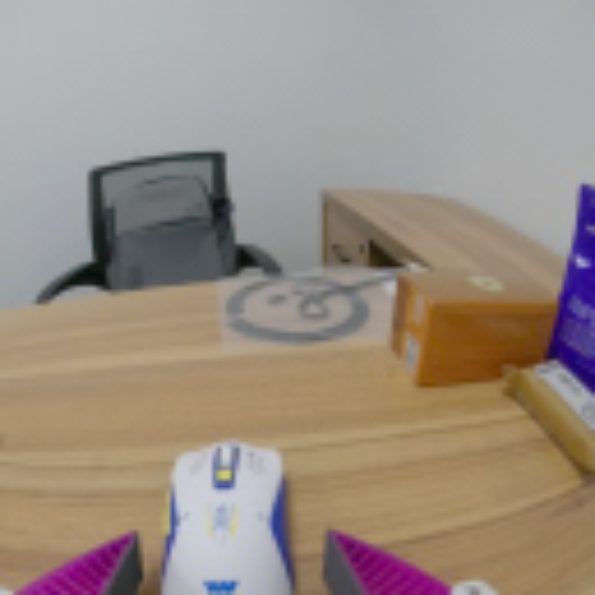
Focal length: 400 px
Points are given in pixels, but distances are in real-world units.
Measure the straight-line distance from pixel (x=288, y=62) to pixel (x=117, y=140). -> 0.75 metres
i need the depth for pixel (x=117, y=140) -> 1.42 metres
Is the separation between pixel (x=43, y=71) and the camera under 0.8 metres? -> No
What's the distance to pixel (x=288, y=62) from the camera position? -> 1.43 metres
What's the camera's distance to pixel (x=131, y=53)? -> 1.30 metres
